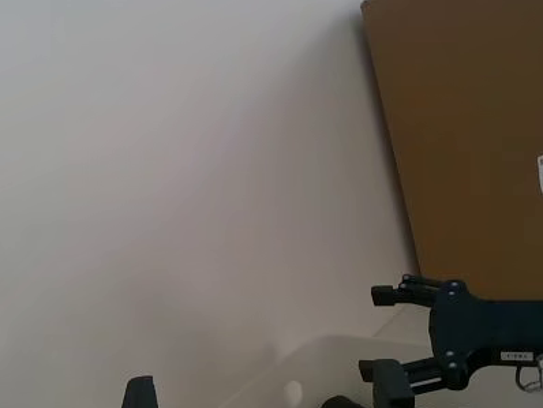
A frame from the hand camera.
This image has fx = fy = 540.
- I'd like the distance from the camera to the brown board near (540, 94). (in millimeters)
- 725 millimeters
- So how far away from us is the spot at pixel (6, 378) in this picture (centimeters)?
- 45 centimeters
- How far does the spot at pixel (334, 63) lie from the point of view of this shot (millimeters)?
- 809 millimeters
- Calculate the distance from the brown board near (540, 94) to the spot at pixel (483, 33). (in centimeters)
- 11 centimeters
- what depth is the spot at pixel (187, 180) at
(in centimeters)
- 61 centimeters
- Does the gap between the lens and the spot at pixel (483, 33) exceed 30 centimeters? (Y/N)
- Y
